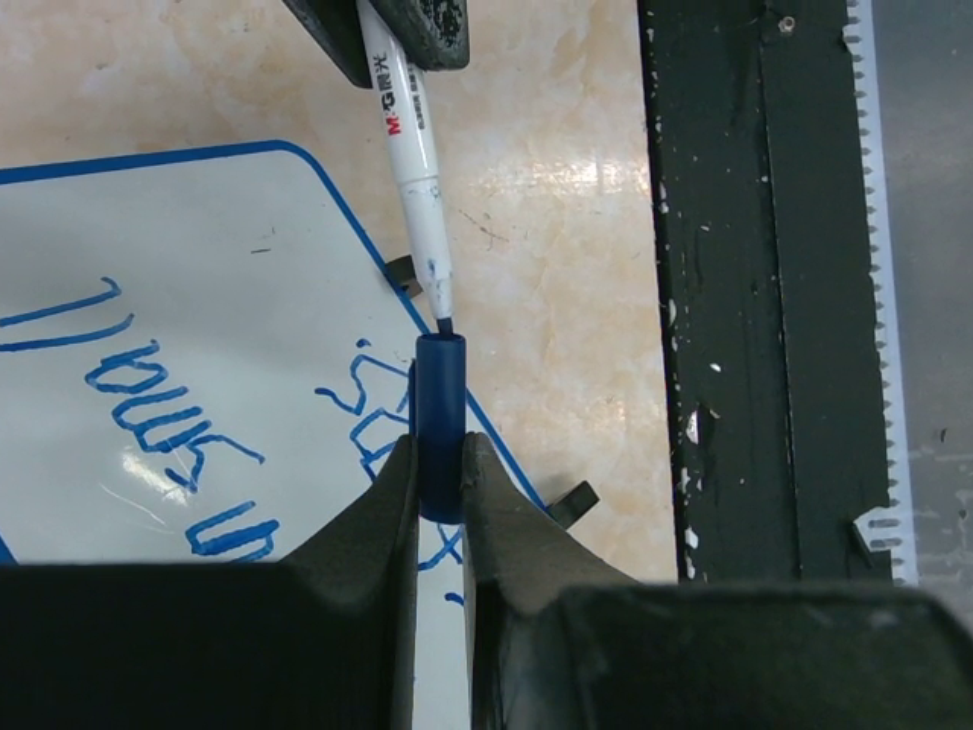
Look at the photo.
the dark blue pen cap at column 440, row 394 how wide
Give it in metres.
Approximately 0.011 metres.
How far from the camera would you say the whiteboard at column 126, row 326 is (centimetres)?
About 23.0 centimetres.
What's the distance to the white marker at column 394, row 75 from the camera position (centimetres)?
The depth is 12.6 centimetres.
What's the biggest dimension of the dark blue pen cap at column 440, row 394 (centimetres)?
Best guess, 4.0 centimetres.
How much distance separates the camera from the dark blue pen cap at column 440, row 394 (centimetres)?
The camera is 13.9 centimetres from the dark blue pen cap at column 440, row 394.
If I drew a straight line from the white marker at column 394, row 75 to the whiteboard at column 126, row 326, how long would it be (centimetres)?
Looks like 15.2 centimetres.
